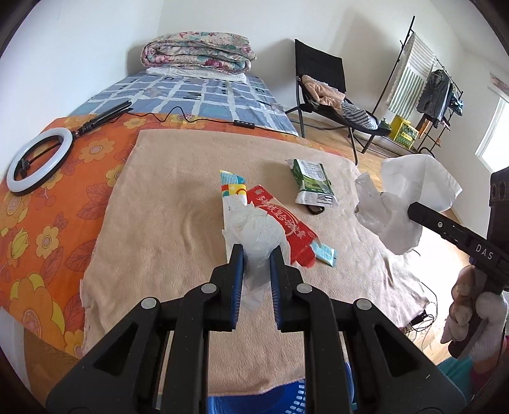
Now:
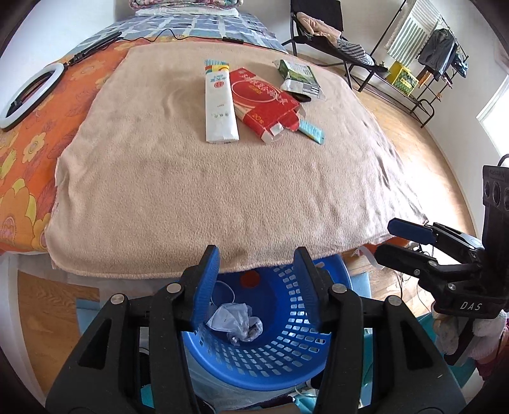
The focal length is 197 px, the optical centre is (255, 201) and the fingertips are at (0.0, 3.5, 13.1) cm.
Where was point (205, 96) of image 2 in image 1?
[224, 229]
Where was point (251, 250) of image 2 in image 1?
[272, 379]
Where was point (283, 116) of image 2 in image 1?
[301, 253]
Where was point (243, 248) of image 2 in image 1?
[266, 378]
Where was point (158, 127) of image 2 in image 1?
[181, 264]
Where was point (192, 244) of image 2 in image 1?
[225, 377]
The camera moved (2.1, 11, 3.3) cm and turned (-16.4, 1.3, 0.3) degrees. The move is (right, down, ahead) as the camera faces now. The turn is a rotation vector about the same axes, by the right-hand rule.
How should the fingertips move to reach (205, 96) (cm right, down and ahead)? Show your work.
Same point in image 1: (224, 229)
Lens distortion: too large to triangulate
Estimated depth ≈ 24.7 cm
Right of the camera ≈ -7.1 cm
Down from the camera ≈ -15.1 cm
From the fingertips = (right, down, depth) - fingertips = (-7.1, -15.1, 24.7) - (0.0, 3.5, 13.1) = (-7.1, -18.6, 11.6) cm
Between the fingers? no
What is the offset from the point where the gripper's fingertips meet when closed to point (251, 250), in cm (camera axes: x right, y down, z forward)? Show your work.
Same point in image 1: (272, 379)
Lens distortion: too large to triangulate
Estimated depth ≈ 18.0 cm
Right of the camera = (x - centre x) × depth / focal length = (251 - 255) × 18.0 / 197 = -0.4 cm
Down from the camera = (y - centre y) × depth / focal length = (250 - 201) × 18.0 / 197 = 4.5 cm
From the fingertips = (right, down, depth) - fingertips = (-0.4, 4.5, 18.0) - (0.0, 3.5, 13.1) = (-0.4, 1.0, 4.9) cm
Between the fingers? no
